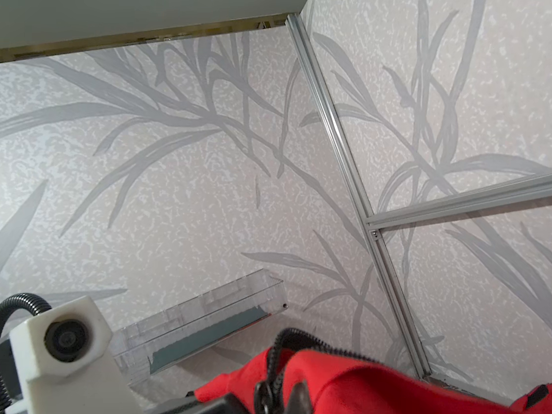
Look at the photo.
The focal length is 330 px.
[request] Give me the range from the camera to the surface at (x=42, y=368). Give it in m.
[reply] About 0.162 m
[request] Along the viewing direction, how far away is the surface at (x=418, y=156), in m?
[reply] About 0.660 m
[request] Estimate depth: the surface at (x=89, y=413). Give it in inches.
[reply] About 6.9 in
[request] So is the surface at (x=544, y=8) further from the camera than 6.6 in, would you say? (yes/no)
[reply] Yes
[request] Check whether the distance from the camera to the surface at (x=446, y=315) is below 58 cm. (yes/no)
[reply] No
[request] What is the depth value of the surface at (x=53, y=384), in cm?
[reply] About 17.0 cm
